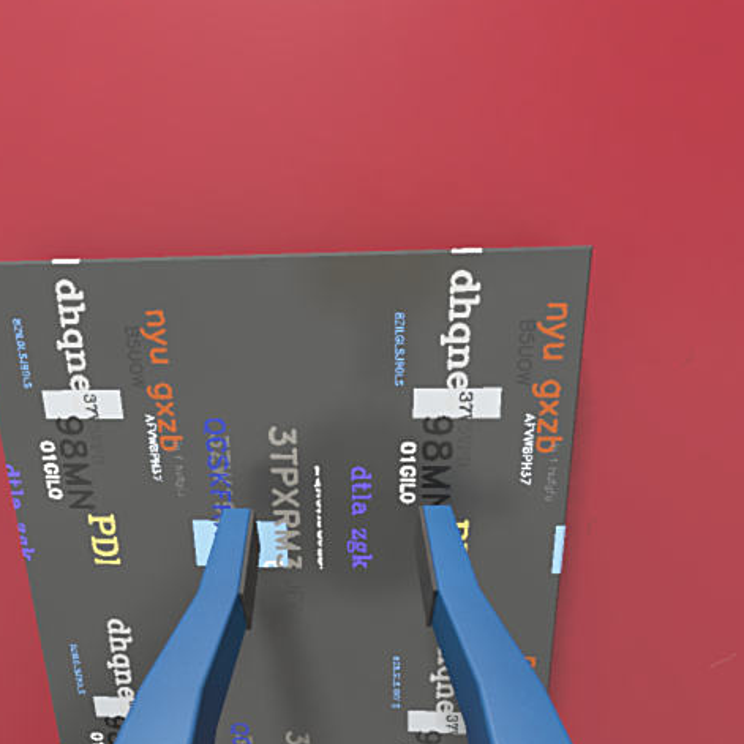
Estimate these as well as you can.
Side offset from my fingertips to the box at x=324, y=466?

Left: 3 mm

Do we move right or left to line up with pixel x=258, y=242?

Left

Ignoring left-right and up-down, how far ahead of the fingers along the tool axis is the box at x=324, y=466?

16 mm

